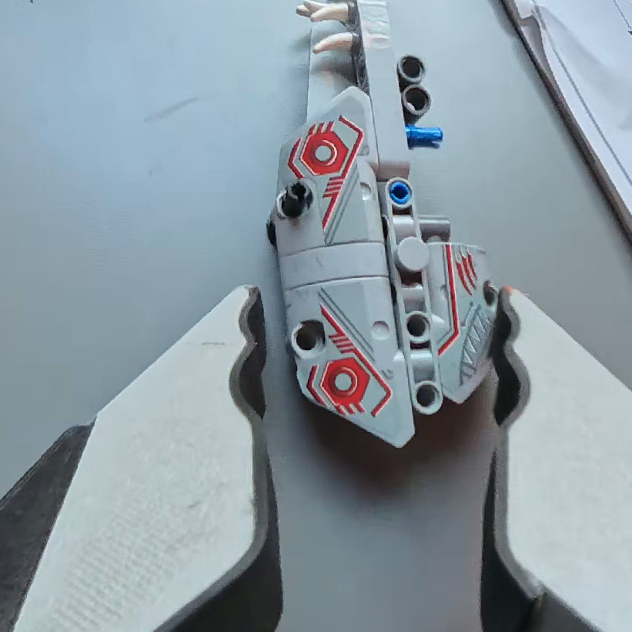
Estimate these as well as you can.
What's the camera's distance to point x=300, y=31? Looks like 18.2 cm.
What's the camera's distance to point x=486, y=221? Looks like 17.0 cm.
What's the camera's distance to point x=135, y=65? Looks like 17.3 cm.
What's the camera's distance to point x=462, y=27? Looks like 18.9 cm.
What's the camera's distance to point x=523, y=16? Looks like 18.8 cm.
